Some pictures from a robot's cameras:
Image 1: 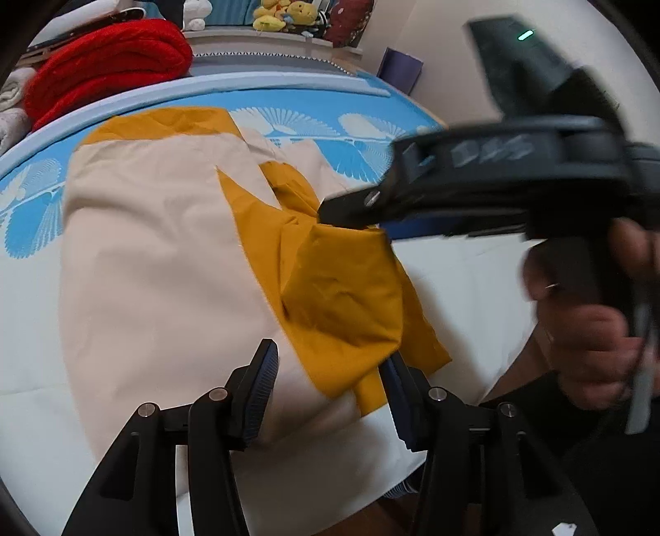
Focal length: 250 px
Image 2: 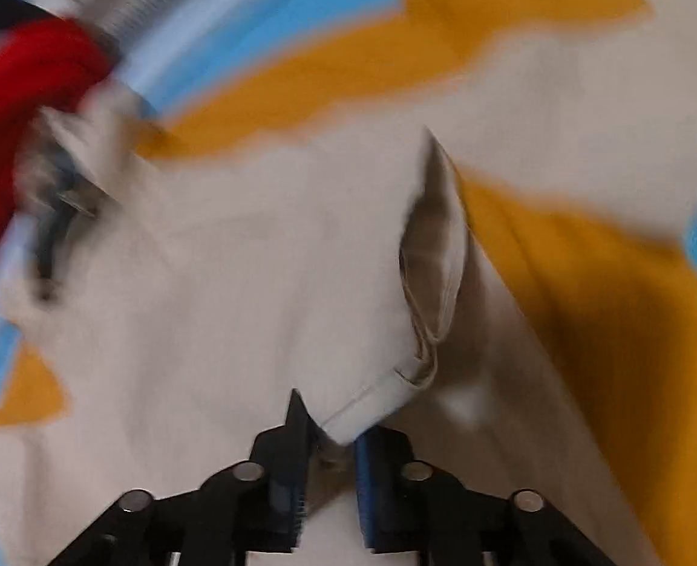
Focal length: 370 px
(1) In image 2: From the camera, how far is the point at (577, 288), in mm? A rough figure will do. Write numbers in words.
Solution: one hundred eighteen millimetres
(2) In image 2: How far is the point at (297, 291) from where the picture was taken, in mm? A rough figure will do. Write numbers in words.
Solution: one hundred seventy-two millimetres
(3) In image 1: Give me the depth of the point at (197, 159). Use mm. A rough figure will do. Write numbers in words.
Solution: two hundred sixteen millimetres
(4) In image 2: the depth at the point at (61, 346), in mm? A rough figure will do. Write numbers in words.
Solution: two hundred thirty-three millimetres
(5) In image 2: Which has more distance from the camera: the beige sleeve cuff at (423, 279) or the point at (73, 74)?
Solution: the point at (73, 74)
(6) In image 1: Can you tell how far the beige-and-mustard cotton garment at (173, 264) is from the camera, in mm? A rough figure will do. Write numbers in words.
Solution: one hundred sixty millimetres
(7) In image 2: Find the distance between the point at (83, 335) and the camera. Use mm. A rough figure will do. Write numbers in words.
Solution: two hundred twenty-six millimetres
